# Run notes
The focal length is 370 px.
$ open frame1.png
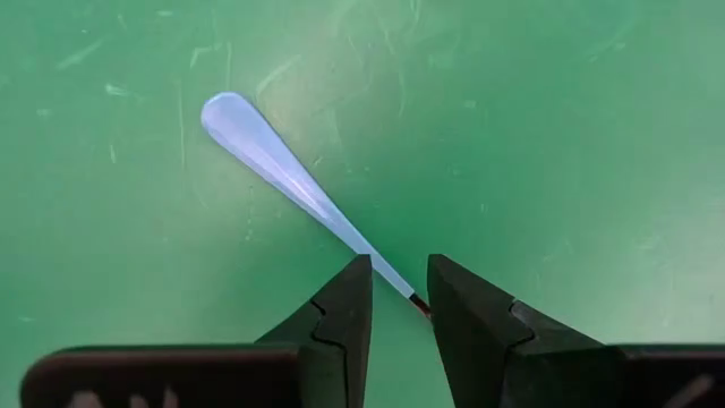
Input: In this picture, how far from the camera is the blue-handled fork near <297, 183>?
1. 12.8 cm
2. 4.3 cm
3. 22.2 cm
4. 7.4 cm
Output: 1
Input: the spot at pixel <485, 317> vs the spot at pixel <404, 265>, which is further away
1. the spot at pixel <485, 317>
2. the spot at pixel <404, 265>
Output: 2
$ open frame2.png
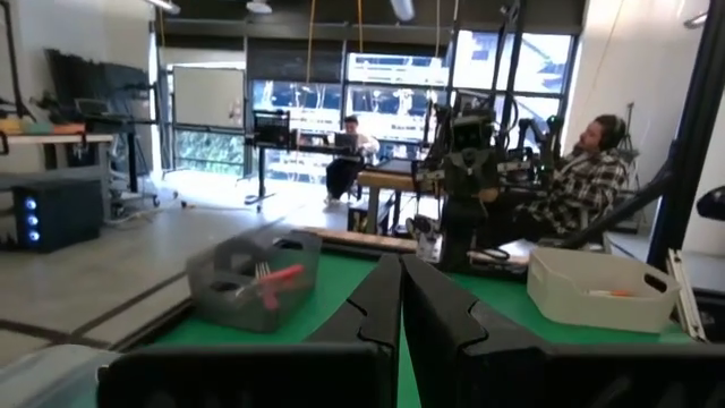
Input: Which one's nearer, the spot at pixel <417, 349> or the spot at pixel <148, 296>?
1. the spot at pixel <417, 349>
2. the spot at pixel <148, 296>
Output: 1
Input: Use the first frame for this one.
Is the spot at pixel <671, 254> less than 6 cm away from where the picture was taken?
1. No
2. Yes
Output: 1
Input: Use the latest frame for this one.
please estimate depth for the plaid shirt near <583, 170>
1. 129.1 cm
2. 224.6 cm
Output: 2
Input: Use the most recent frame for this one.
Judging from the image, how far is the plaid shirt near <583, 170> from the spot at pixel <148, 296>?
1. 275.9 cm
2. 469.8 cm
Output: 1
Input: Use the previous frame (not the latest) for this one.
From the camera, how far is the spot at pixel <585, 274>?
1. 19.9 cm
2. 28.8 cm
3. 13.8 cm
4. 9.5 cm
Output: 3
